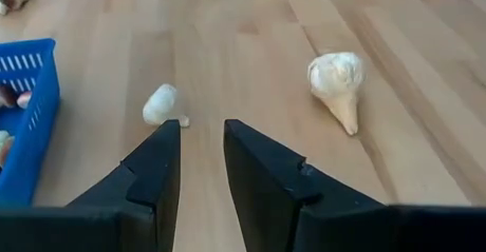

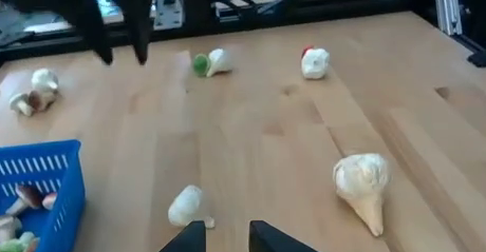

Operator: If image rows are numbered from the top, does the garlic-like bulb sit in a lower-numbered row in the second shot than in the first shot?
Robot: no
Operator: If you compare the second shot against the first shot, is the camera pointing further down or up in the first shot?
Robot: down
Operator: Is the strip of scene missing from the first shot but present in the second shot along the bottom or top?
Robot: top
